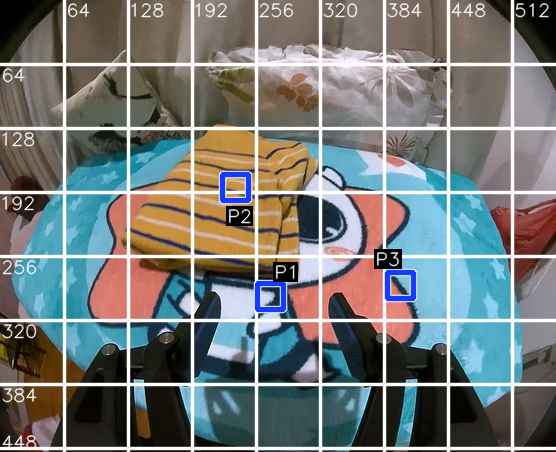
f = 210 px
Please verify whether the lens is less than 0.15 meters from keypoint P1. no
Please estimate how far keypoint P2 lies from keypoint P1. about 0.133 meters
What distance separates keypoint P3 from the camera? about 0.226 meters
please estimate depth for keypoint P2 about 0.253 meters
